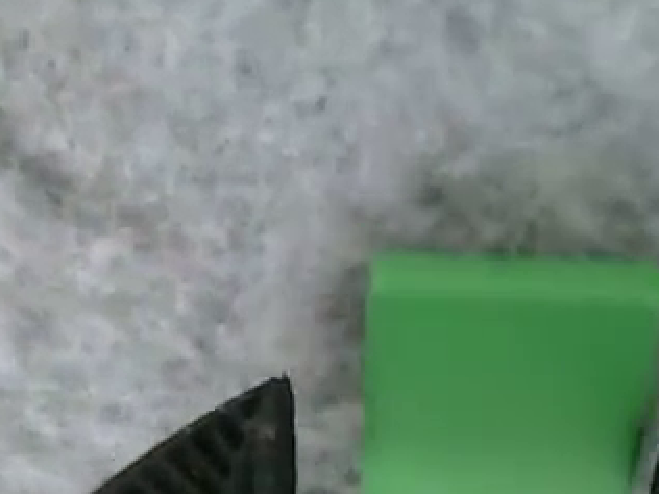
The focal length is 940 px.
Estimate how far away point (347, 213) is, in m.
0.11
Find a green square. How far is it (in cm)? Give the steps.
Pixel: (511, 365)
Endpoints: (366, 383), (654, 393)
Size in pixels = √((654 − 366)² + (393 − 383)²) = 288 px
Real size ≈ 3.5 cm
Depth = focal length × real size ÷ size in pixels = 940 × 3.5 ÷ 288 = 11.4 cm
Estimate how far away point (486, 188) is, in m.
0.11
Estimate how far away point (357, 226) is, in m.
0.11
